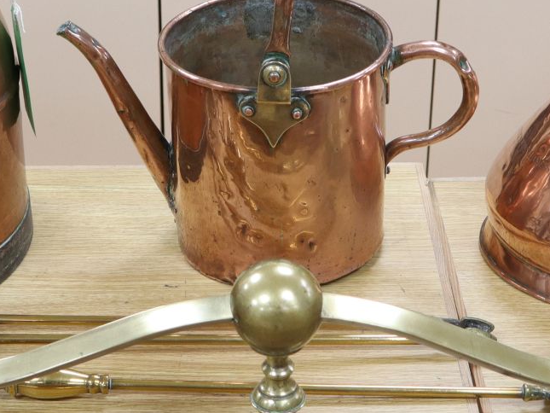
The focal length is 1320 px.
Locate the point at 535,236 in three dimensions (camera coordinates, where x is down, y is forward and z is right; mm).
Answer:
(25, 1073, 213)

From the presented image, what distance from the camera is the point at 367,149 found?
1058 millimetres

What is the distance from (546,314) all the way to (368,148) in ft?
0.68

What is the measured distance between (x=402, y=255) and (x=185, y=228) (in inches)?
7.8

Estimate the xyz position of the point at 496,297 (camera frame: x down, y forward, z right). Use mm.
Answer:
(78, 1124, 190)

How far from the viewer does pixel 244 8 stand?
1.13m

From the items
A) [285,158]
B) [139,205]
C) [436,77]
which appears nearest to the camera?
[285,158]

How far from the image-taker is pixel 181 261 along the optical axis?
117 centimetres

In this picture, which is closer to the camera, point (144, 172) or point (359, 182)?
point (359, 182)

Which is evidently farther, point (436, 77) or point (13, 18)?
point (436, 77)

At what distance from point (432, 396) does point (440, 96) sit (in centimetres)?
159

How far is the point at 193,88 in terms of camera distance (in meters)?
1.02

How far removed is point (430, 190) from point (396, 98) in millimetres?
1254

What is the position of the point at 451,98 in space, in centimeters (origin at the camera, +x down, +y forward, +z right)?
(-21, 253, 34)

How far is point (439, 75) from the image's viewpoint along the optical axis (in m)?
2.49

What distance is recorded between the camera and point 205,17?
1.12 metres

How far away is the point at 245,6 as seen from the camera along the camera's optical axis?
44.3 inches

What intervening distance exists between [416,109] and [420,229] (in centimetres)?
134

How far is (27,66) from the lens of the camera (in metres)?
2.52

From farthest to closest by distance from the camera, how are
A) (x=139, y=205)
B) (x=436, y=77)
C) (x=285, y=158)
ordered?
(x=436, y=77)
(x=139, y=205)
(x=285, y=158)

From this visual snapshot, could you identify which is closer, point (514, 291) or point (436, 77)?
point (514, 291)

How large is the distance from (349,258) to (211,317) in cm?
35

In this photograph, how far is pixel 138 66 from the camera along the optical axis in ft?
8.15
